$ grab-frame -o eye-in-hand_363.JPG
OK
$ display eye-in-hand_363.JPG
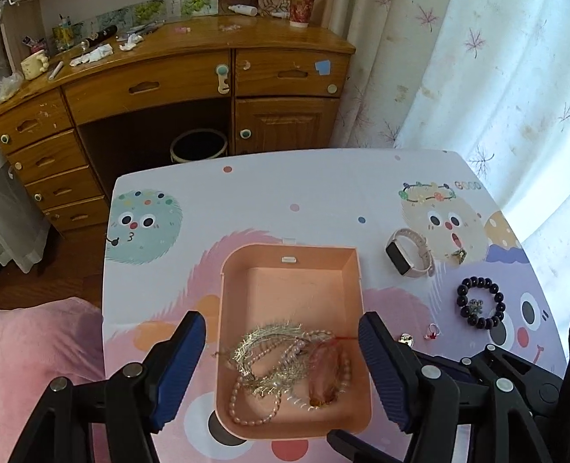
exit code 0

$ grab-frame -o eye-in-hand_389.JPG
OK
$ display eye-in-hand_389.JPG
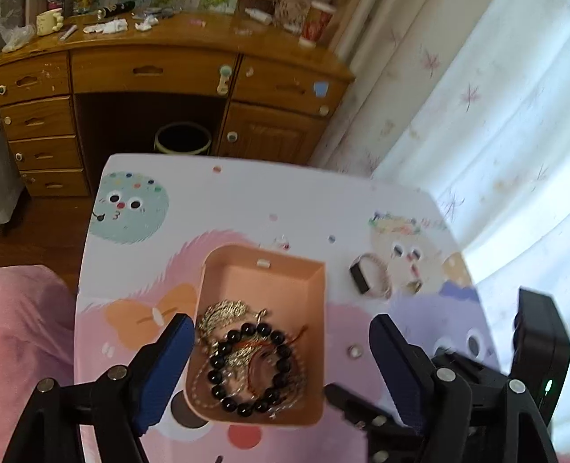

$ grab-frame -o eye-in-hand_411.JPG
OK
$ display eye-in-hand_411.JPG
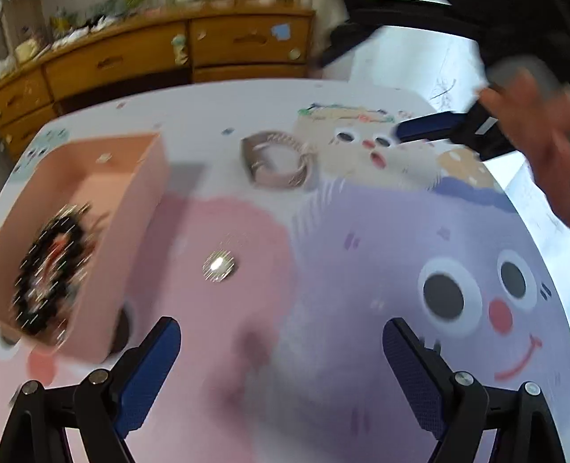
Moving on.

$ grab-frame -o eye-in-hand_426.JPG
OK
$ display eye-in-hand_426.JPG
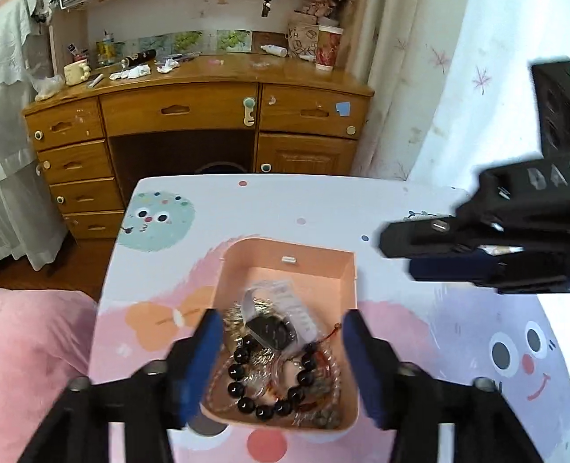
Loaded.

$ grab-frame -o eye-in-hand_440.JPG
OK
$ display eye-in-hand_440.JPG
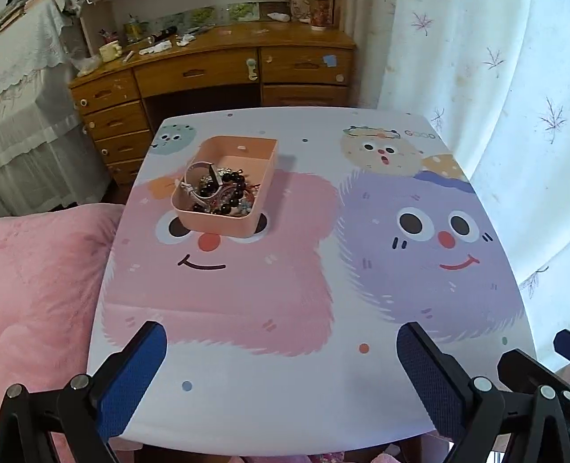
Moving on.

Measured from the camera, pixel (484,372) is 0.261 meters away.
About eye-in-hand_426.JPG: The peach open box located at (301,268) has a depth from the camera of 0.300 meters.
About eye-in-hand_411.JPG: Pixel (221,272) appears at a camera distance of 0.181 meters.
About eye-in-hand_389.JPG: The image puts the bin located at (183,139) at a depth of 1.046 meters.
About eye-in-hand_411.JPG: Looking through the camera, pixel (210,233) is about 0.199 meters away.
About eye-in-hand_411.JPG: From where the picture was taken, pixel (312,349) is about 0.155 meters away.
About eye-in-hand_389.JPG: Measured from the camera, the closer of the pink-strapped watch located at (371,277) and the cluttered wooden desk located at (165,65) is the pink-strapped watch.
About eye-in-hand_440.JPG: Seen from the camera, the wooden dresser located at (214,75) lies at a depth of 0.882 meters.
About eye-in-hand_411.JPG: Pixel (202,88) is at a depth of 0.345 meters.
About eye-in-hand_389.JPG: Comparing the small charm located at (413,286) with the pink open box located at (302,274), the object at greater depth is the small charm.
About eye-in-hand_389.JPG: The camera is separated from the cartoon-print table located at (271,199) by 0.400 meters.
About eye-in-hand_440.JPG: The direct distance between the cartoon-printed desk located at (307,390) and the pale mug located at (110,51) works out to 1.353 meters.
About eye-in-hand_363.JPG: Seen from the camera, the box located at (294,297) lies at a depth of 0.281 meters.
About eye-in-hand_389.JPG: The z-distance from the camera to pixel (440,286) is 0.424 meters.
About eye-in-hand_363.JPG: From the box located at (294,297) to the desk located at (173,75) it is 0.654 meters.
